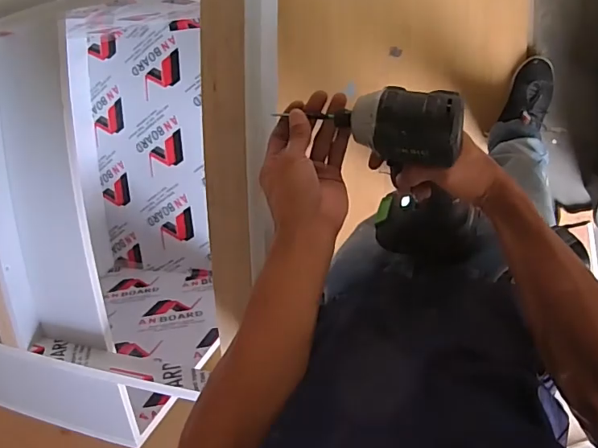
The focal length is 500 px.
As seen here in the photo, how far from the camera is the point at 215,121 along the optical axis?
515 mm

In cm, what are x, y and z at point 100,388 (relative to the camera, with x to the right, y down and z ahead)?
(-33.3, 26.3, 74.6)

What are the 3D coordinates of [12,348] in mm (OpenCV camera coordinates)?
(-490, 196, 726)

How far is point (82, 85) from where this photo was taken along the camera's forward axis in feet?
4.377

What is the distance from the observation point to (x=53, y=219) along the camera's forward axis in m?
0.674

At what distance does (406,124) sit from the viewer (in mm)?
418

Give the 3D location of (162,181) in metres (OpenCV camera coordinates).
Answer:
(-0.390, -0.125, 1.382)

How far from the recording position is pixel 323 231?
17.04 inches

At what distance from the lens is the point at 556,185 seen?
1.153 m

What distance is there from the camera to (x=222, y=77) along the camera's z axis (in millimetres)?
497

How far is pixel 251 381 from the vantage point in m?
0.377

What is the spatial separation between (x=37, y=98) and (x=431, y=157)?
53.4 cm

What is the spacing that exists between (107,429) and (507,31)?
1174 mm

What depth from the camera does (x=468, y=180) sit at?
1.454 feet
